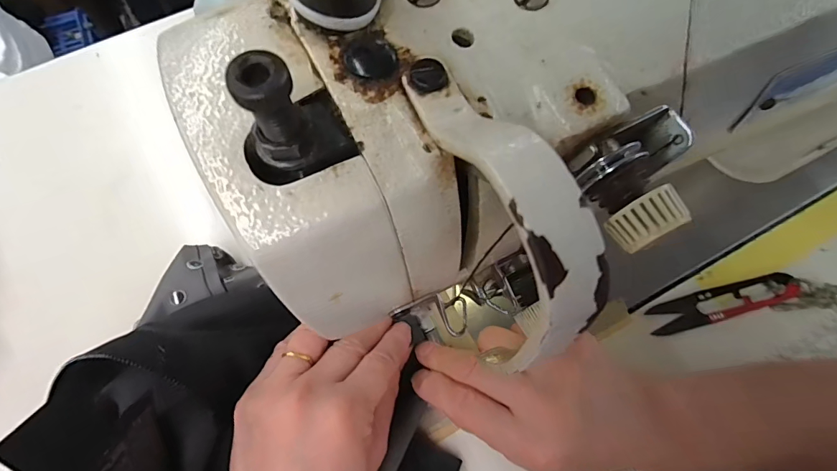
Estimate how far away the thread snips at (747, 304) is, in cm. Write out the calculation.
Opposite edges: (652, 332), (801, 290)
True span ≈ 10.9 cm
Span in pixels = √((801 - 652)² + (332 - 290)²) = 155 px
Focal length ≈ 420 px
Depth = focal length · true span / span in pixels = 420 · 10.9 / 155 = 29.5 cm
